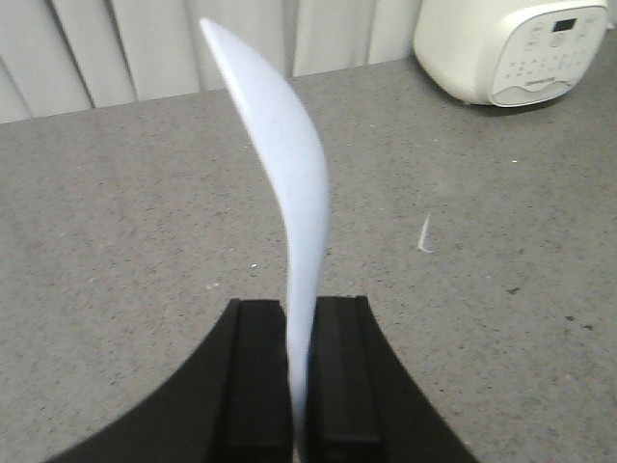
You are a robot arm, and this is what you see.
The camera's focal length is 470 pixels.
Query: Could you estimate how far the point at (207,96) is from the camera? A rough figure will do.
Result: The point at (207,96) sits 71cm from the camera.
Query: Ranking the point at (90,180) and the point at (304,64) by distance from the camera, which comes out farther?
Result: Ranking the point at (90,180) and the point at (304,64) by depth, the farther comes out as the point at (304,64).
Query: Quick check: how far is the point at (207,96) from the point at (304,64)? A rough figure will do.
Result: A straight line from the point at (207,96) to the point at (304,64) would be 16cm long.
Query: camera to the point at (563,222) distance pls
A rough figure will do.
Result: The camera sees the point at (563,222) at a depth of 54cm.
